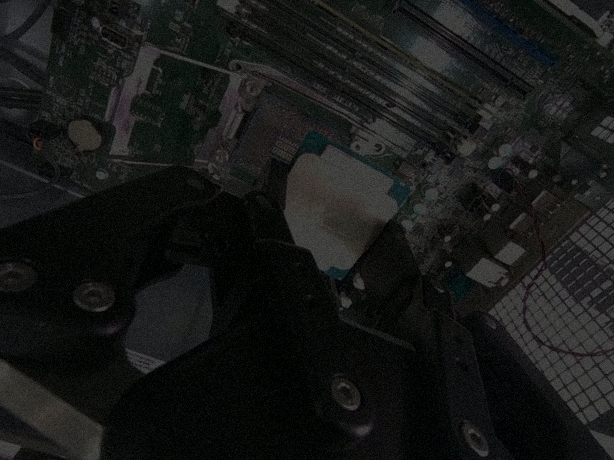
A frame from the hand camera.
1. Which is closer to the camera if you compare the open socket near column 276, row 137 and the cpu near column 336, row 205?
The cpu.
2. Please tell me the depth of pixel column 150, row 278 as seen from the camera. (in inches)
About 3.7 in.
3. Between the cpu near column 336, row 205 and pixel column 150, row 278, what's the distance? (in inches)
About 2.9 in.
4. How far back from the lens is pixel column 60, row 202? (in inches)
About 9.4 in.
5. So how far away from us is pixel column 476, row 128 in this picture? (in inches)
About 8.2 in.
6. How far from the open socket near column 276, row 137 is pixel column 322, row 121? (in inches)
About 1.2 in.
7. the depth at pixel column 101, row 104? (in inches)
About 8.9 in.
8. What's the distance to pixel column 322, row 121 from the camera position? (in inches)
About 8.9 in.
